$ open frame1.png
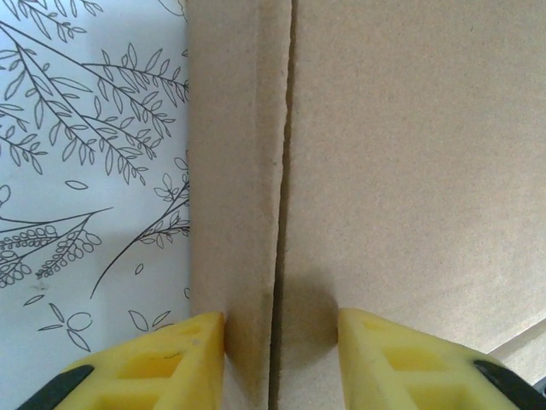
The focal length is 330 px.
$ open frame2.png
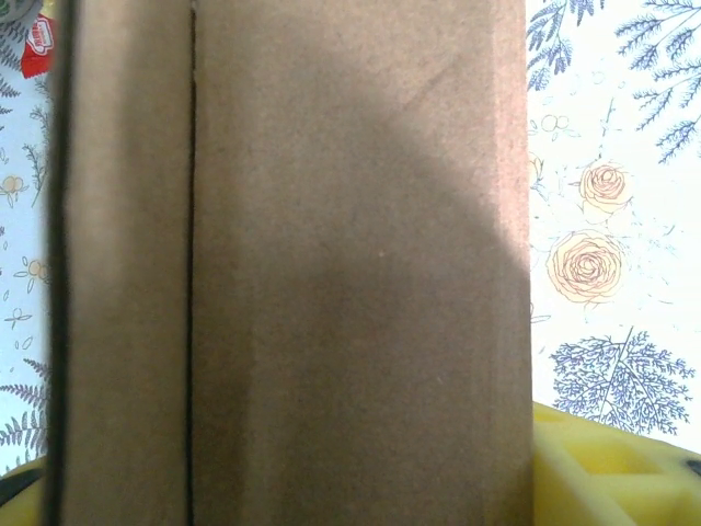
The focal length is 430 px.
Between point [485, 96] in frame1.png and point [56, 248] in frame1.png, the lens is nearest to point [56, 248] in frame1.png.
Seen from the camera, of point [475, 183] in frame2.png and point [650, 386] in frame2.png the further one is point [650, 386] in frame2.png.
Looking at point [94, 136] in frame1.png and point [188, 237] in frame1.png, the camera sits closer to point [94, 136] in frame1.png.
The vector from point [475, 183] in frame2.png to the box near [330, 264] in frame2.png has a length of 2.5 centimeters.
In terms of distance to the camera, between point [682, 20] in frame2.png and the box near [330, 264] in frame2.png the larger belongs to point [682, 20] in frame2.png.
